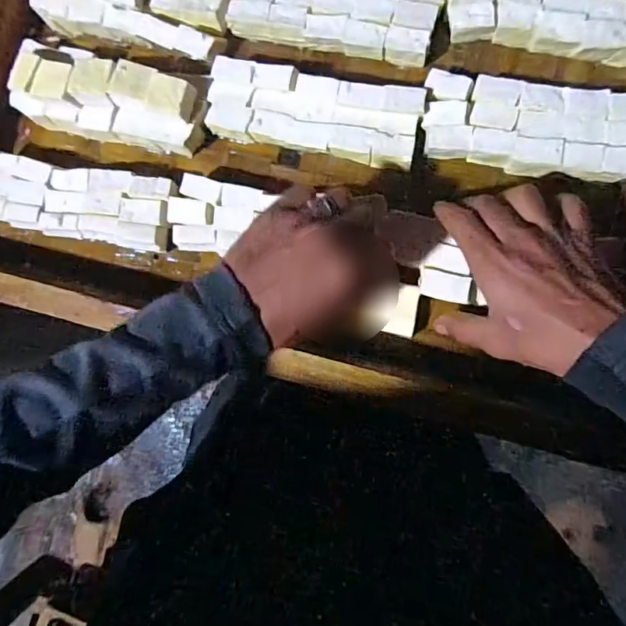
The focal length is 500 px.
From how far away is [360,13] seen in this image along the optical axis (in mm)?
376

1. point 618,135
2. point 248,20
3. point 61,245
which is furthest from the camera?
point 61,245

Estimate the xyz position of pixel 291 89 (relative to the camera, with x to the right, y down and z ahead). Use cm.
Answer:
(-1.7, -18.1, 38.4)

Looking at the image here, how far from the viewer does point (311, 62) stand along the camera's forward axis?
0.418m

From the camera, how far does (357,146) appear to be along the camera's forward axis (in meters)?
0.388

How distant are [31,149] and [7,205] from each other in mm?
70

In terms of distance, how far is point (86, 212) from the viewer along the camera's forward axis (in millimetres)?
419

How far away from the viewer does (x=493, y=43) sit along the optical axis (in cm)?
38.9

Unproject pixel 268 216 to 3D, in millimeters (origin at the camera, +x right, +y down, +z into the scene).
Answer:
(-29, -63, 317)

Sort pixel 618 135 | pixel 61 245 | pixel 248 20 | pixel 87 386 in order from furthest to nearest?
pixel 61 245 → pixel 248 20 → pixel 618 135 → pixel 87 386

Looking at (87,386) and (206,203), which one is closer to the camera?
(87,386)

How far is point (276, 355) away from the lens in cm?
38.0

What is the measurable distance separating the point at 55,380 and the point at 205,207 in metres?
0.181

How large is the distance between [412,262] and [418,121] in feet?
0.373

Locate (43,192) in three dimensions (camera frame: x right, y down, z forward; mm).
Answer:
(-228, -104, 421)

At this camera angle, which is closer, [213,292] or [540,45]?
[213,292]

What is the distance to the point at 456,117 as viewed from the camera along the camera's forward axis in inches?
14.62

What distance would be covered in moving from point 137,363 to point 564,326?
0.241m

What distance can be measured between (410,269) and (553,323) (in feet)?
0.402

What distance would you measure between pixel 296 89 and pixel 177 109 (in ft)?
0.322

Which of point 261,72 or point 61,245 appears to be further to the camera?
point 61,245

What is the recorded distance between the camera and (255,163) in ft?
1.426

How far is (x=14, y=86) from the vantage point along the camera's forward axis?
41.3cm
